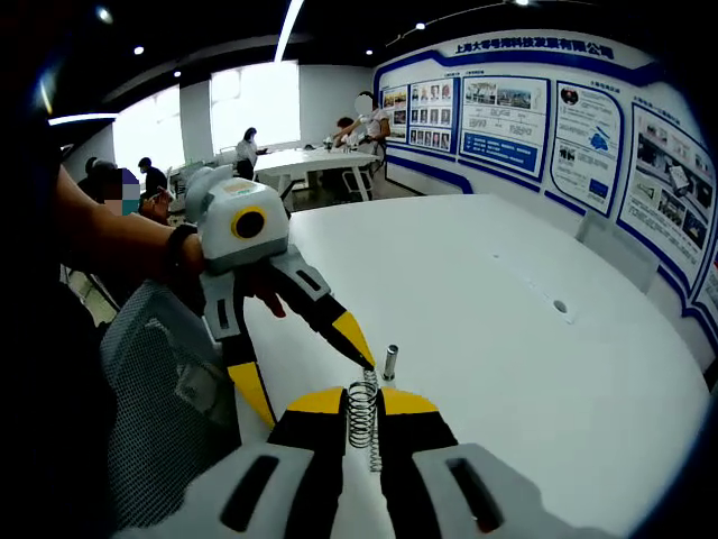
(1) Which is the far one, the pin at [389, 363] or the spring at [360, 411]?
Solution: the pin
(2) quick check: point [441, 197] or point [196, 147] closer to cam?
Solution: point [441, 197]
(3) Could you check if point [232, 414] is closer to the camera than 10 cm? Yes or no?
Solution: no
